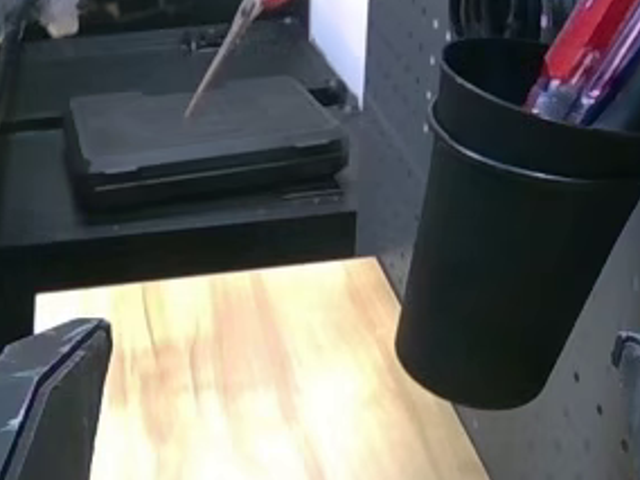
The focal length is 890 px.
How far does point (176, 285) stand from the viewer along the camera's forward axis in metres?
0.733

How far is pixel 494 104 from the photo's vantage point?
0.884ft

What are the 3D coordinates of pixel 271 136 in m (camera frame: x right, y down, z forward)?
(-0.062, -0.125, 1.090)

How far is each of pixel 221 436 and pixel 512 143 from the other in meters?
0.373

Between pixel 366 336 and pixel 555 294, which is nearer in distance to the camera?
pixel 555 294

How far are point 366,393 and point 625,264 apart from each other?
0.910 ft

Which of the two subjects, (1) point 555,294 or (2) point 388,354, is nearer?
(1) point 555,294

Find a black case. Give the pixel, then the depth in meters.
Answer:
[203, 143], 1.074 meters

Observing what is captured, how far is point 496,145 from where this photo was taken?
0.274 metres

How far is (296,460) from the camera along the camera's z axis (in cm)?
56.7

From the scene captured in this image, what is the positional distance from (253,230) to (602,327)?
0.660m

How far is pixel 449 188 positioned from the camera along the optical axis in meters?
0.296

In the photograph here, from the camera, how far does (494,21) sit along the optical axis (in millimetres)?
422

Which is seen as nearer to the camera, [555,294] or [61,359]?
[61,359]

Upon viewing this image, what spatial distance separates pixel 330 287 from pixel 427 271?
16.67 inches

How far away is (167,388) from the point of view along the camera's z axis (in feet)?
2.040

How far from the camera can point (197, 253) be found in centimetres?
102.7

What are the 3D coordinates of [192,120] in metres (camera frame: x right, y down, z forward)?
(-0.164, -0.150, 1.130)
